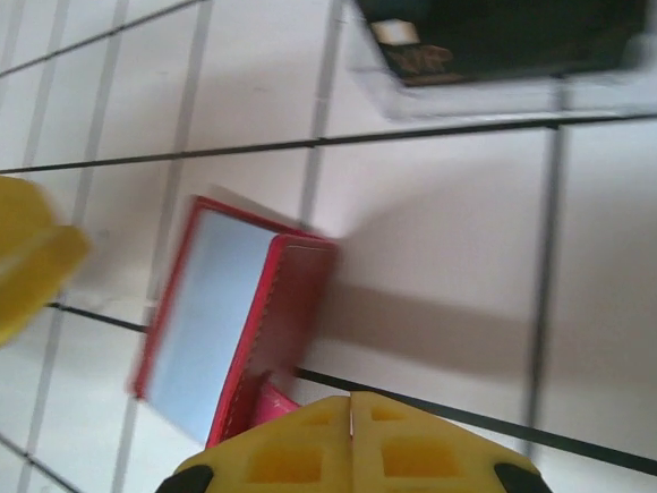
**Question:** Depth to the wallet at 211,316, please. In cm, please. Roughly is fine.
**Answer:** 20 centimetres

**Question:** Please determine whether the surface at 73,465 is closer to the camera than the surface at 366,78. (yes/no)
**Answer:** no

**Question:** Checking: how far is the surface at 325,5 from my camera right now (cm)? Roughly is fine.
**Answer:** 21 centimetres

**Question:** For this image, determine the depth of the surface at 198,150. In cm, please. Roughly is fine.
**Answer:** 25 centimetres

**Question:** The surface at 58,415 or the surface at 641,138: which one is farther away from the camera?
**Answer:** the surface at 58,415

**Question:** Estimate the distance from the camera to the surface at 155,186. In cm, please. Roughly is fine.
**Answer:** 27 centimetres

